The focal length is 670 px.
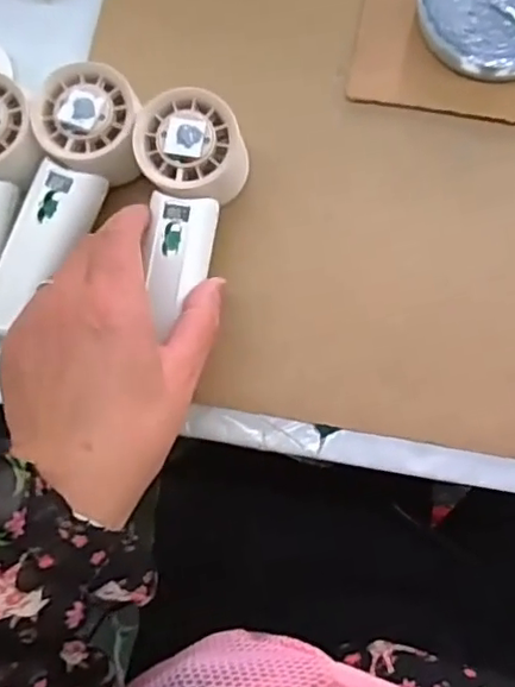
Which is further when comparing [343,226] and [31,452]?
[343,226]

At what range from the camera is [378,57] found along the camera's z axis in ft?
1.353

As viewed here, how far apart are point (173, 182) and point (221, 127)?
41 millimetres

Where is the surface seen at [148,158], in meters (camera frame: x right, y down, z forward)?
(-0.059, -0.102, 0.370)

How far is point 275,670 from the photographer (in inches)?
14.54

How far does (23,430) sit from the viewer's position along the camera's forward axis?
322mm

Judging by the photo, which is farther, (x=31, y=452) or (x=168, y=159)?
(x=168, y=159)

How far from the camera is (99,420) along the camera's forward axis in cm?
30.4

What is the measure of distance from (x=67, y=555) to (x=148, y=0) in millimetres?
351

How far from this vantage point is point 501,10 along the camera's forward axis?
40.1 cm

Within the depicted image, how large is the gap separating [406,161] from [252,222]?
101 mm

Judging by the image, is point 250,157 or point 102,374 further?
point 250,157

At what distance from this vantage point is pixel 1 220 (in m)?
0.394

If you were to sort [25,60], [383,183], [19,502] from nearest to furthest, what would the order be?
[19,502] < [383,183] < [25,60]

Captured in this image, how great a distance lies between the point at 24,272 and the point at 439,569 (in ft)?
1.080

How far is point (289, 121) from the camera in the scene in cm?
41.0

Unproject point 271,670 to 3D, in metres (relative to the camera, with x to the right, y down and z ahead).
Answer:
(0.009, 0.172, 0.370)

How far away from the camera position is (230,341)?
1.314ft

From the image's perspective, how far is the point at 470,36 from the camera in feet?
1.319

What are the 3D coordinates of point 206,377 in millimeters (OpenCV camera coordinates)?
(-28, 19, 399)

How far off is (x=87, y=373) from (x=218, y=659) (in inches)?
7.23

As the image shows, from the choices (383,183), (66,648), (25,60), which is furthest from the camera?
(25,60)

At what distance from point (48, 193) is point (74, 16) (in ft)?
0.514
